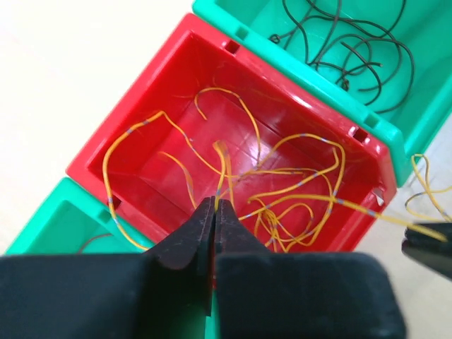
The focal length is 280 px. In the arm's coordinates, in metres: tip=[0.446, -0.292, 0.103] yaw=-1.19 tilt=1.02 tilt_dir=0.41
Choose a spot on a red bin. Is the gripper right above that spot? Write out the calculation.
Red bin: at (152, 92)
Where the gripper would land: (226, 205)
Gap right in the picture: about -0.040 m
Gap up in the picture: about 0.067 m
Picture right, in the arm's axes = (cos(yaw), sin(yaw)) = (cos(-1.19), sin(-1.19)) = (0.372, -0.928)
Picture up, in the arm's axes = (-sin(yaw), cos(yaw)) = (0.928, 0.372)
Move = gap right * picture right + gap up * picture up = -0.040 * (0.372, -0.928) + 0.067 * (0.928, 0.372) = (0.047, 0.062) m
Goal = tip + move = (0.446, -0.292) + (0.047, 0.062) = (0.493, -0.230) m
Length of the move = sqrt(0.047^2 + 0.062^2) = 0.078 m
Lined up (within 0.02 m)? 0.078 >= 0.02, so no
